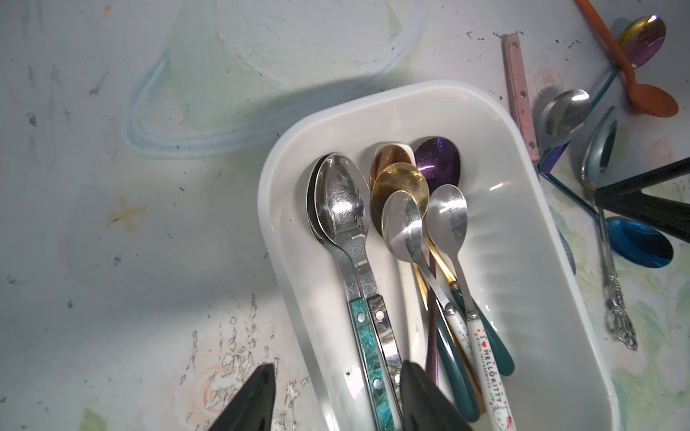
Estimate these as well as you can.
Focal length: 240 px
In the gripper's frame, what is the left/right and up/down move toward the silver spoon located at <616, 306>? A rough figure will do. right 27 cm, down 8 cm
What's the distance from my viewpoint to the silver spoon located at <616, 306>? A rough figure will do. about 23 cm
